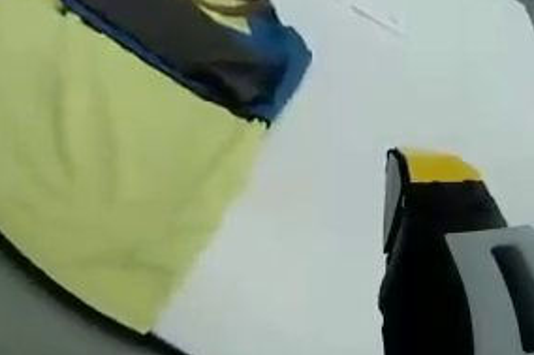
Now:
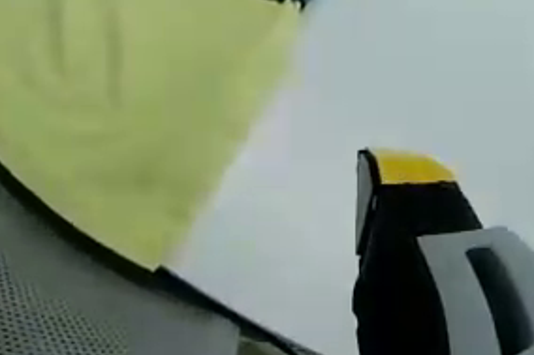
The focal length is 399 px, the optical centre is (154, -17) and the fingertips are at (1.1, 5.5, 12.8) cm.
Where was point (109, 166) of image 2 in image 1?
[102, 249]
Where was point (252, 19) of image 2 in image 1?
[224, 136]
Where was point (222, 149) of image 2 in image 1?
[196, 242]
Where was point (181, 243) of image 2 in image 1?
[164, 313]
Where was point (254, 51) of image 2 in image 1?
[225, 165]
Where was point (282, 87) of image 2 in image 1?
[248, 196]
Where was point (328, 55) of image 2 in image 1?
[285, 168]
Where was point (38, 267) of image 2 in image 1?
[45, 328]
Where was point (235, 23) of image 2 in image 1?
[210, 138]
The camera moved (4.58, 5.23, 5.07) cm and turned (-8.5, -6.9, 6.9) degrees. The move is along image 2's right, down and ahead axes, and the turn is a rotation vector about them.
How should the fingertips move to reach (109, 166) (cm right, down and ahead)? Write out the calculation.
In image 1: (102, 249)
Lens distortion: noticeable, but triangulation still works here
Corrected for the turn = (102, 249) rotated by (8.5, 6.9, -6.9) degrees = (179, 171)
Shift in x = 179 - 109 = 70 px
Pixels from centre = 179 - 154 = 25 px
Depth = (focal length × move right - pixels from centre × move ahead) / shift = (399 × 4.58 - 25 × 5.07) / 70 = (1827.42 - 126.75) / 70 = 1700.67 / 70 = 24.3 cm
Right of the camera ≈ -2.9 cm
Down from the camera ≈ 12.1 cm
From the fingertips = (right, down, depth) - fingertips = (-2.9, 12.1, 24.3) - (1.1, 5.5, 12.8) = (-4.0, 6.6, 11.5) cm
If I closed now, would that point be between the fingertips? no
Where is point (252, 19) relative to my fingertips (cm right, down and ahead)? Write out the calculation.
In image 1: (224, 136)
Lens distortion: too large to triangulate
Depth by eye ≈ 32.1 cm
Right of the camera ≈ 8.1 cm
Down from the camera ≈ 3.0 cm
From the fingertips = (right, down, depth) - fingertips = (8.1, 3.0, 32.1) - (1.1, 5.5, 12.8) = (7.0, -2.5, 19.3) cm
If I closed now, would that point be between the fingertips? no
